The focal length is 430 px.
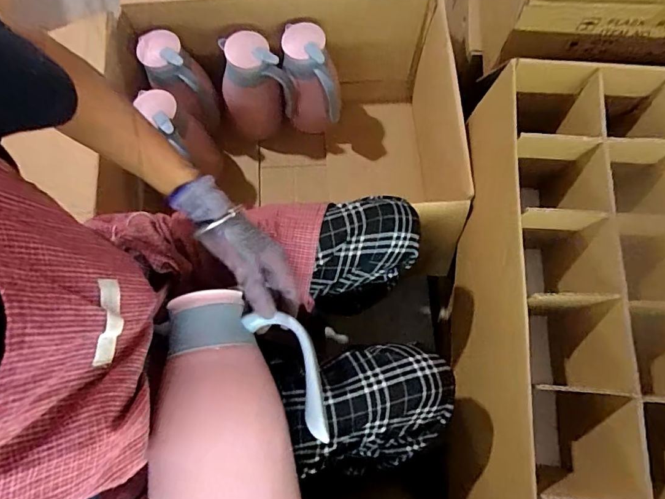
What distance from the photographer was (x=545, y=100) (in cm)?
69.9

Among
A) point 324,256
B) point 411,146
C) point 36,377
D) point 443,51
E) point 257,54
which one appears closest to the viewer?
point 36,377

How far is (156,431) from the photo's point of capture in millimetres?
401

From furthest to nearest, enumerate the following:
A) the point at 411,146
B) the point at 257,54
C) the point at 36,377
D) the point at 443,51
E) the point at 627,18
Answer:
1. the point at 411,146
2. the point at 443,51
3. the point at 257,54
4. the point at 627,18
5. the point at 36,377

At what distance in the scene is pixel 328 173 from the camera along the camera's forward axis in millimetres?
1031

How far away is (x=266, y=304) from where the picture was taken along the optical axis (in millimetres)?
431

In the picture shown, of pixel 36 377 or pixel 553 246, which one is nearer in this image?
pixel 36 377

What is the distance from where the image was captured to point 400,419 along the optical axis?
47.2 cm

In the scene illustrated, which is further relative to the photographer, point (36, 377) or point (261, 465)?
point (261, 465)

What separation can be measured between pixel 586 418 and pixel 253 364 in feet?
1.592

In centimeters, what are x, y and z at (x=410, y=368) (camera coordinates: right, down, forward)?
(8.6, 13.1, 48.0)

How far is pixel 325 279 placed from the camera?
1.777 ft

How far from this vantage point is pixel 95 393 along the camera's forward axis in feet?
0.950

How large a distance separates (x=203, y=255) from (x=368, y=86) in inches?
28.75

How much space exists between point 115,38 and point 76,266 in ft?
2.420

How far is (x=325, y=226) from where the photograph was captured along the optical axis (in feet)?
1.717

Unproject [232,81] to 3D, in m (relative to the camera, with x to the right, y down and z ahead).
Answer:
(-0.206, -0.344, 0.873)

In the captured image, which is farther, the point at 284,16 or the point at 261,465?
the point at 284,16

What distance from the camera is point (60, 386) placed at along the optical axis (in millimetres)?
263

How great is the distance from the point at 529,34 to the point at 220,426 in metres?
0.753

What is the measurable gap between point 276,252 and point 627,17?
0.661m

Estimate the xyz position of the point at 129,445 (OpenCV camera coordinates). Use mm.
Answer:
(-147, 142, 310)

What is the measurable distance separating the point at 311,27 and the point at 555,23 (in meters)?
0.428
